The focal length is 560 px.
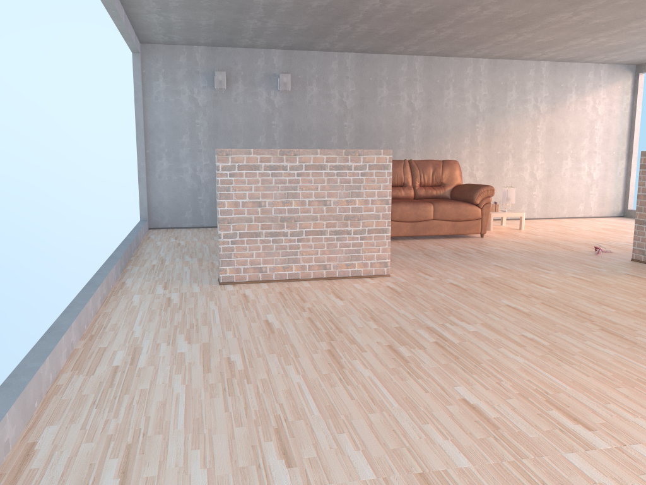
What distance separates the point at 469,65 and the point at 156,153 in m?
4.78

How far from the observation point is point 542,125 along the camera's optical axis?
29.0 ft

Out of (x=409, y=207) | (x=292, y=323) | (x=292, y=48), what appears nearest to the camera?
(x=292, y=323)

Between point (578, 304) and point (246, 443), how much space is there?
2.77 metres

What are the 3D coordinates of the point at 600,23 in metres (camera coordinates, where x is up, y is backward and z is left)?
(2.44, -6.22, -3.08)

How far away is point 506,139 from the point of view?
8746 mm

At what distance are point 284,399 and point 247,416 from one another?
0.20m

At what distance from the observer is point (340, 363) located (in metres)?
2.74

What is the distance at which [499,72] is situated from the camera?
8.56 m

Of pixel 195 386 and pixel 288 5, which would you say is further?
pixel 288 5

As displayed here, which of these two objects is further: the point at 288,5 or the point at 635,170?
the point at 635,170

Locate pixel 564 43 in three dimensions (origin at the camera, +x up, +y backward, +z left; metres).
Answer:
(2.60, -7.32, -3.17)

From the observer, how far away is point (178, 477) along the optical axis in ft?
5.79

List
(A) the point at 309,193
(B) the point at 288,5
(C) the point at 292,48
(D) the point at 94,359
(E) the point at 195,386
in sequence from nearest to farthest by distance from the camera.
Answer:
(E) the point at 195,386 < (D) the point at 94,359 < (A) the point at 309,193 < (B) the point at 288,5 < (C) the point at 292,48

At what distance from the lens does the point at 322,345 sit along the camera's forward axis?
3003 mm

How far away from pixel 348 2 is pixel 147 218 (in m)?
4.03

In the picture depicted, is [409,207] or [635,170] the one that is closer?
[409,207]

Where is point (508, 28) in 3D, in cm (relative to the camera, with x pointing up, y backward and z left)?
(248, -650, -216)

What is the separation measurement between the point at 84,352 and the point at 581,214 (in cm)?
847

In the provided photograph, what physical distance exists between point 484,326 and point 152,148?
5665 mm

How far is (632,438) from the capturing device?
2.01 meters

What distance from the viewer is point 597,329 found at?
10.7 ft

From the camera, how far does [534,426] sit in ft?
6.89
